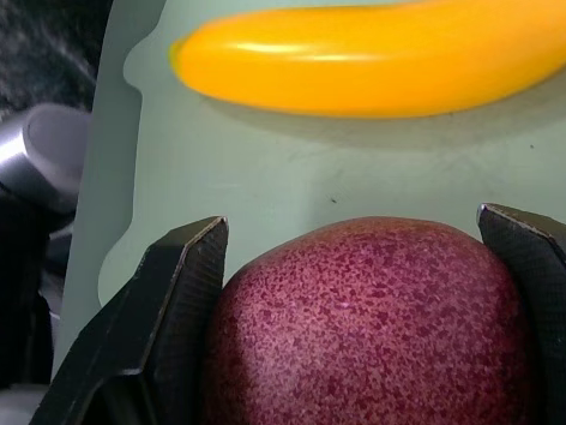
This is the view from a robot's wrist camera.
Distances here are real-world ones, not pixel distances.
As the crow flies, point column 555, row 328 to point column 288, row 388 is 4 cm.
Of the pair point column 283, row 160 and point column 252, row 311, the one farther out is point column 283, row 160.
The estimated depth of the speckled dark red round fruit at column 368, row 352 from the camera is 6 cm.
In this image, the depth of point column 371, row 35 is roughly 13 cm.
The depth of point column 421, row 43 is 12 cm.
